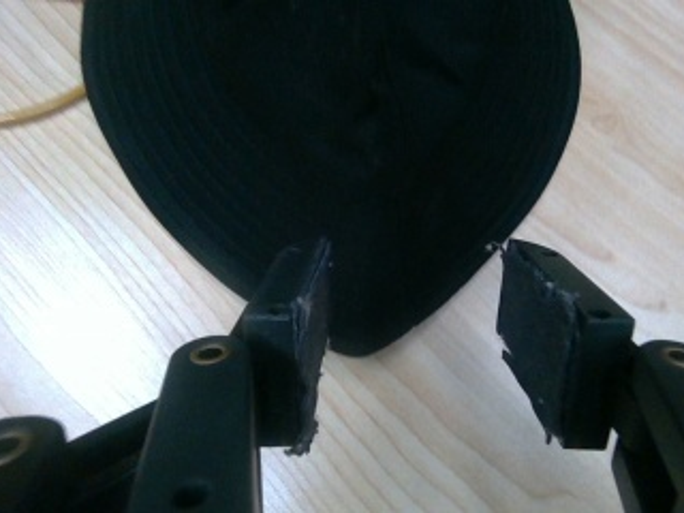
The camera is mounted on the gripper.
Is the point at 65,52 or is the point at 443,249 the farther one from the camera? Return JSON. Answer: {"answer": "point at 65,52"}
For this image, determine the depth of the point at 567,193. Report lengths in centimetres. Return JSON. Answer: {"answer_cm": 22.5}
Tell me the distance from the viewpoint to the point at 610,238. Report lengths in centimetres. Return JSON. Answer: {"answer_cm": 22.0}
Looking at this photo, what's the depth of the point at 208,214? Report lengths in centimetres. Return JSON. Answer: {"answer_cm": 20.9}
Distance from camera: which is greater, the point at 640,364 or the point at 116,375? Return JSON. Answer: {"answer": "point at 116,375"}
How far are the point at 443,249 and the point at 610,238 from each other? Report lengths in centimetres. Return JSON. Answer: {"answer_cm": 8.7}
